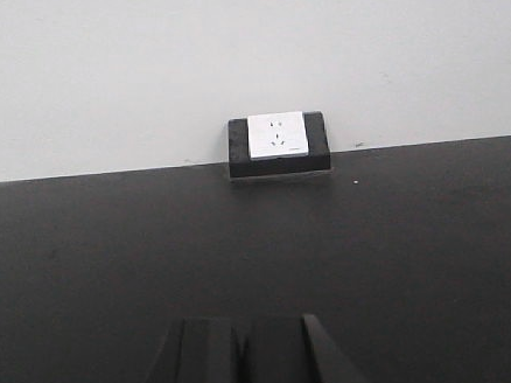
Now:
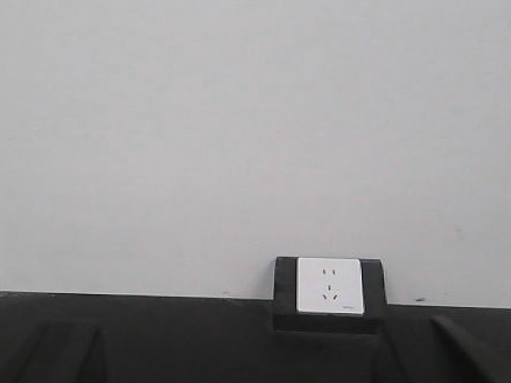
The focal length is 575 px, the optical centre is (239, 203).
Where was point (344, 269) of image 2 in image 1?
[289, 120]
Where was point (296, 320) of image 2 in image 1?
[251, 167]
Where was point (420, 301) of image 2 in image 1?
[359, 146]
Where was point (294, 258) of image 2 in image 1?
[244, 119]
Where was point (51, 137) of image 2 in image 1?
[6, 27]
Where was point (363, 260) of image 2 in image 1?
[305, 113]
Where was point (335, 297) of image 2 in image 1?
[282, 142]
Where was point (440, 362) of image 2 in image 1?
on the gripper
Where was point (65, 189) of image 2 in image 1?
[26, 78]
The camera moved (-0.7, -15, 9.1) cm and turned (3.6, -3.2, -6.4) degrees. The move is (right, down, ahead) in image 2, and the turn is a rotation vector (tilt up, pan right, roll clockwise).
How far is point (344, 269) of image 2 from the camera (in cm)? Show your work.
Same point in image 1: (289, 120)
Lens distortion: small
With the camera's turn undone = (289, 120) rotated by (-3.6, 3.2, 6.4) degrees = (328, 164)
Parallax in y = 164 - 269 = -105 px
Pixels from centre = 164 - 203 = -39 px
Depth = (focal length * move down - pixels from centre * move ahead) / parallax = (575 * (-15) - (-39) * 9.1) / (-105) = (-8625 - (-354.9)) / (-105) = -8270.1 / (-105) = 78.8 cm
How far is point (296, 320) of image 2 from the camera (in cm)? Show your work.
Same point in image 1: (251, 167)
Lens distortion: small
With the camera's turn undone = (251, 167) rotated by (-3.6, 3.2, 6.4) degrees = (285, 206)
Parallax in y = 206 - 320 = -114 px
Pixels from centre = 206 - 203 = 3 px
Depth = (focal length * move down - pixels from centre * move ahead) / parallax = (575 * (-15) - 3 * 9.1) / (-114) = (-8625 - 27.3) / (-114) = -8652.3 / (-114) = 75.9 cm
